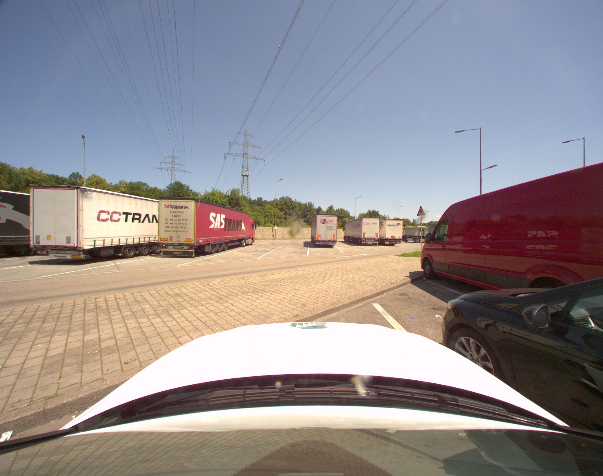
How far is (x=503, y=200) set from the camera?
15.5 ft

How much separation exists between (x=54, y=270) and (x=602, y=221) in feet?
56.4

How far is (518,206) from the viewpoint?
4358mm

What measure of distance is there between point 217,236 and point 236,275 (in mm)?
10859

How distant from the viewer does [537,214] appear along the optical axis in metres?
3.95

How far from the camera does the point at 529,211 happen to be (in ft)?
13.5

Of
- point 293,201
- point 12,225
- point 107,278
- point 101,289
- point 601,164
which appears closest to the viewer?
point 601,164

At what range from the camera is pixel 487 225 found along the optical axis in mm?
5154

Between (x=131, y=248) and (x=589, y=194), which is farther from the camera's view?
(x=131, y=248)

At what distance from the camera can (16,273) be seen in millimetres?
9593

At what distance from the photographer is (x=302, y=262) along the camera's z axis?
1273 cm

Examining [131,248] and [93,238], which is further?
[131,248]

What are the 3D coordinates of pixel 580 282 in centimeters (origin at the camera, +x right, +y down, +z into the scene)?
(178, 29, 147)

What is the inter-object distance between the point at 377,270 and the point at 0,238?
21.0 m

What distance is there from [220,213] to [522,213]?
741 inches

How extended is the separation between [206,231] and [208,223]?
0.65 metres

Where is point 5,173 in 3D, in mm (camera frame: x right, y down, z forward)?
(-99803, -20699, 74893)

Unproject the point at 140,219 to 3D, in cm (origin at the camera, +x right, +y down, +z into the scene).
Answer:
(-1128, -112, 1538)

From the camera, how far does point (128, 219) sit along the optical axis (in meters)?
14.4

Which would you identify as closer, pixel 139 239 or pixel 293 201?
pixel 139 239

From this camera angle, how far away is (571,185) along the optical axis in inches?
136

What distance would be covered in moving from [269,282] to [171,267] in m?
7.48

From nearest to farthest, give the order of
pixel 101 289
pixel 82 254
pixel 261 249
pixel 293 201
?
pixel 101 289
pixel 82 254
pixel 261 249
pixel 293 201
